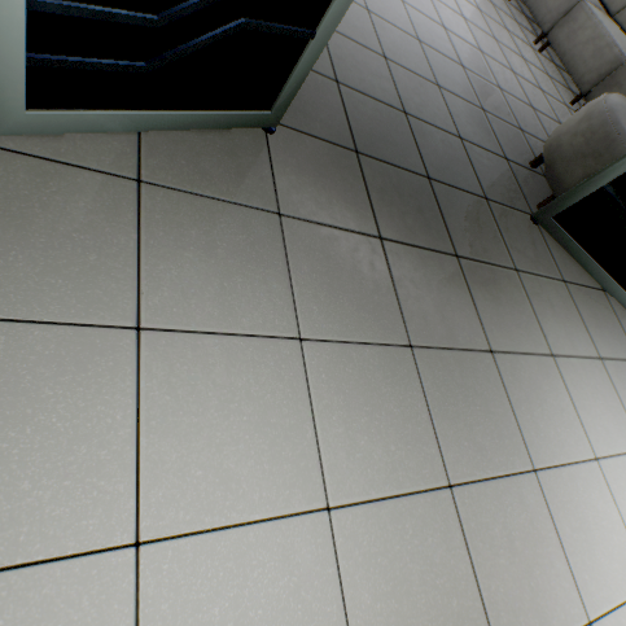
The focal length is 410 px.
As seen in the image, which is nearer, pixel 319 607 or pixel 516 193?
pixel 319 607

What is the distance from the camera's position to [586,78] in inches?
184

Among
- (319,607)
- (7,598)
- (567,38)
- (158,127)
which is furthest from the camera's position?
(567,38)

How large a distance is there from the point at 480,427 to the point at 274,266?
1.00 metres

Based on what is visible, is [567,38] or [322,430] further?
[567,38]

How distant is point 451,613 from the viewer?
1.21m

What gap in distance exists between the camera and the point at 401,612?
113 cm

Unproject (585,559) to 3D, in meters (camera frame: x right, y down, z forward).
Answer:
(1.02, 0.93, 1.63)

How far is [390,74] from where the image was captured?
2612 mm

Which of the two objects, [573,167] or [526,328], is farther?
[573,167]

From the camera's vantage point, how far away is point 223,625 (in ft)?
2.94

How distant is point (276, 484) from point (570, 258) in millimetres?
2653

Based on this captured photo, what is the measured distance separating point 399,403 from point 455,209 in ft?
4.27

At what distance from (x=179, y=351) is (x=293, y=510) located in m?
0.51

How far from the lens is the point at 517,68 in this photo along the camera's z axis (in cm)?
433

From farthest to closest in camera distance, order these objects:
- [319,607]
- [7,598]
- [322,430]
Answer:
[322,430], [319,607], [7,598]

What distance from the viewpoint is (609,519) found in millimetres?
1821

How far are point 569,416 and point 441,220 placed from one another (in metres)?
1.11

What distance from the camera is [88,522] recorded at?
0.84 meters

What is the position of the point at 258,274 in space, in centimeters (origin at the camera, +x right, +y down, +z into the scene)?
(-18, -13, 136)

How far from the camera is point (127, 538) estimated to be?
87 centimetres

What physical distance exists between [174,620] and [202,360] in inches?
22.7

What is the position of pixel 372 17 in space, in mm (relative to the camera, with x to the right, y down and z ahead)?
(403, -2031, 2864)
